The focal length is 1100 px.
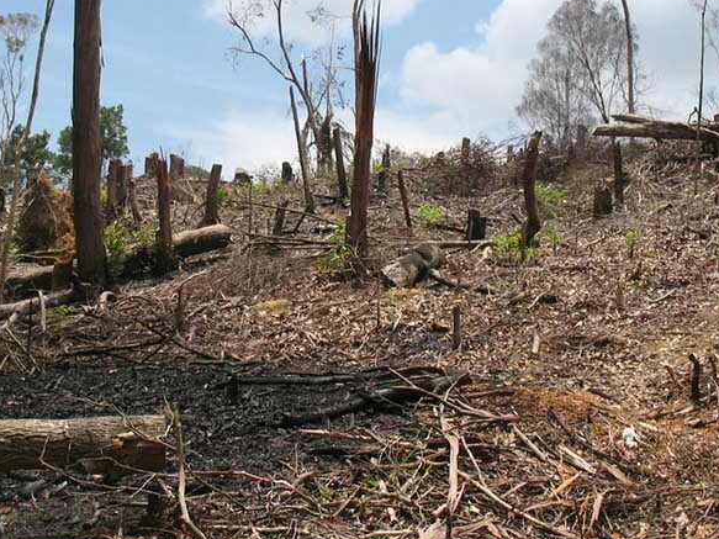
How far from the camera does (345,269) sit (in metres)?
10.6

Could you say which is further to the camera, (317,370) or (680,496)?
(317,370)

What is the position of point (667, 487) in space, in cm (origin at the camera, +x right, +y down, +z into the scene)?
(154, 109, 553)

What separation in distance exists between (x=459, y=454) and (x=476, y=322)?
302 cm

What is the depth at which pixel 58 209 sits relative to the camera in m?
12.6

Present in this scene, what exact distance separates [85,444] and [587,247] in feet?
22.5

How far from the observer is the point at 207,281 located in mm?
10794

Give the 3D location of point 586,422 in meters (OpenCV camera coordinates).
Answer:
(1.29, 0.87, 6.28)

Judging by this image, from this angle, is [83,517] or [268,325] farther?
[268,325]

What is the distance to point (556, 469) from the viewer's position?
18.7ft

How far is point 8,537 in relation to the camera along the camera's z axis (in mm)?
4789

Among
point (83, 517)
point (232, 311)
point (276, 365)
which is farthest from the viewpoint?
point (232, 311)

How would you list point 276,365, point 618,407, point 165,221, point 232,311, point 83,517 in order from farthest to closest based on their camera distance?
point 165,221, point 232,311, point 276,365, point 618,407, point 83,517

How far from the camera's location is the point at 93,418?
5.43 meters

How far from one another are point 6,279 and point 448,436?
6.07 metres

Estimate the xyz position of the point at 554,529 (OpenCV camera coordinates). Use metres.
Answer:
(0.88, 1.18, 5.03)

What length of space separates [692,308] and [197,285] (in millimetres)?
4743

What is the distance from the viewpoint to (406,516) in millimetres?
5160

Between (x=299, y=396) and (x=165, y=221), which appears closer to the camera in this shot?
(x=299, y=396)

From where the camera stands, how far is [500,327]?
8.47m

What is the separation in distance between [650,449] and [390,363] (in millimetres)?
2335

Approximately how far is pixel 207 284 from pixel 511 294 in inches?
123

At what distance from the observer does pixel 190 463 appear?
5634 mm
